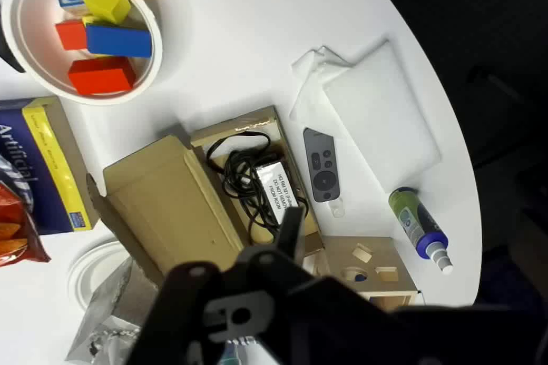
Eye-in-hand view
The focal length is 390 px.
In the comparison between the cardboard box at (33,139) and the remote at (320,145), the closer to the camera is the cardboard box.
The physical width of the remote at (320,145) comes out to 4.5 centimeters.
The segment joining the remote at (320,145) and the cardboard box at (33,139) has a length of 37.4 centimeters.
